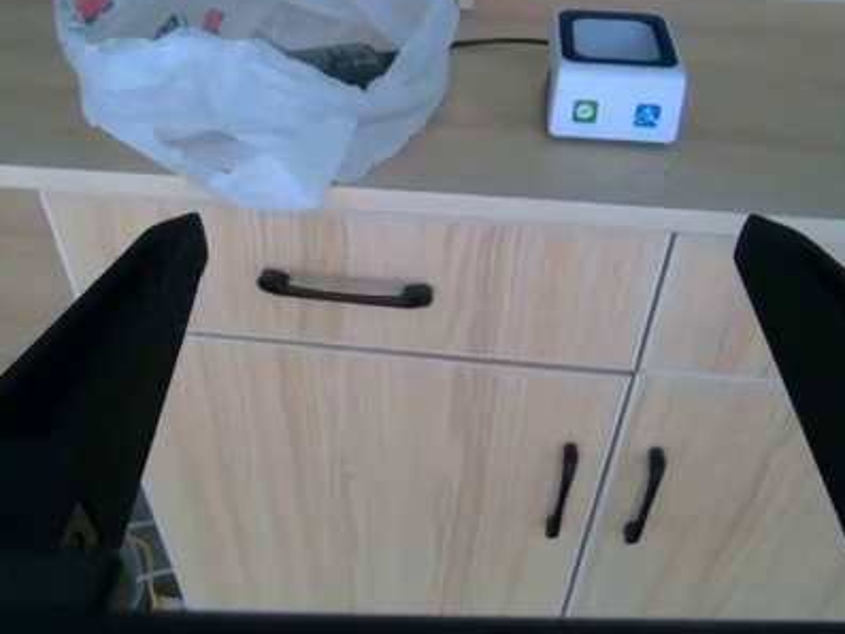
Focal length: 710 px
How wide do my fingers need to spread to hold the small white box near (618, 71)? (Unit: millimeters)
93
